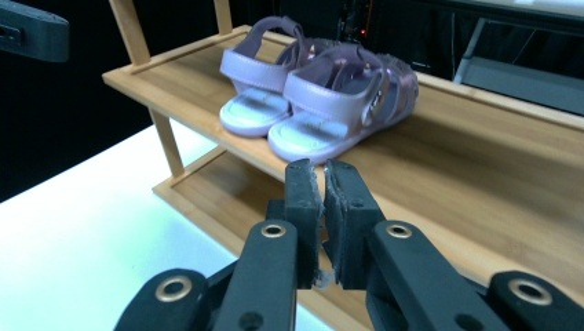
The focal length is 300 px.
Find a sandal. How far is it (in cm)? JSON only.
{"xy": [343, 79], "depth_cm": 24.0}
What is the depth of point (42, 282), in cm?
34.7
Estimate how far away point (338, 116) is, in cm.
18.9
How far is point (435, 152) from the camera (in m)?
0.239
